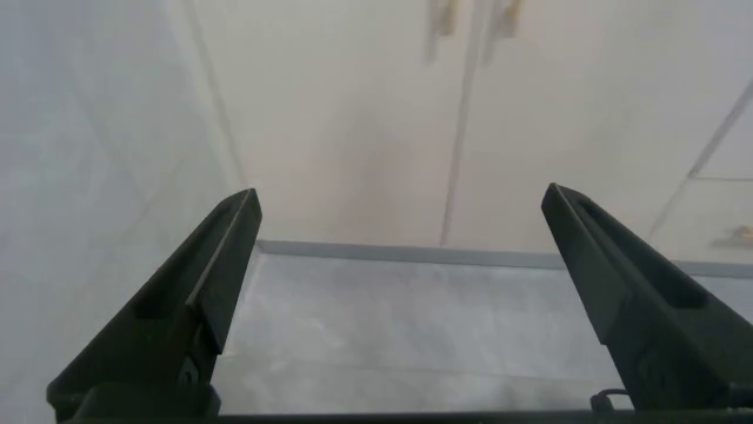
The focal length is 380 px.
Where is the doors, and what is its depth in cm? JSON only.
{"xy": [353, 107], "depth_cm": 58.1}
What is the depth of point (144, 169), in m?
0.489
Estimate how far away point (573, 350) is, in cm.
72.6
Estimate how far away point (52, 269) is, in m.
0.369
